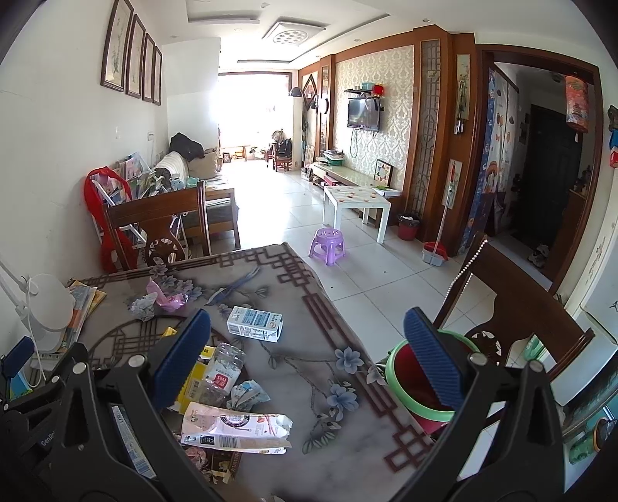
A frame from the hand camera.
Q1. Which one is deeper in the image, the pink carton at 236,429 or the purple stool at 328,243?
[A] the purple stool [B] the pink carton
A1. A

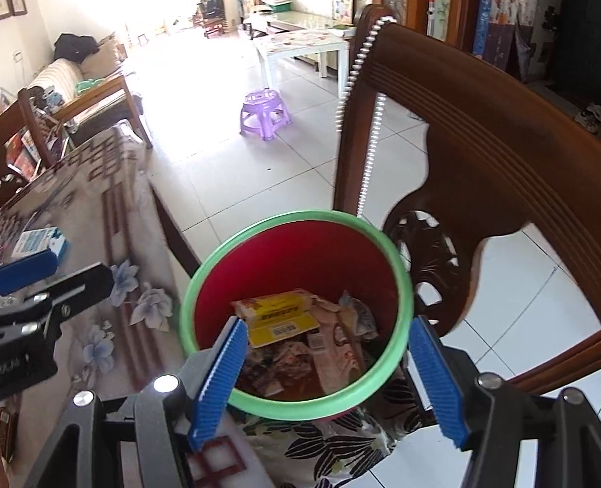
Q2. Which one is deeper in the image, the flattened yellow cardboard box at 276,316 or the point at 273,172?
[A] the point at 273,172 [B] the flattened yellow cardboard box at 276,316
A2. A

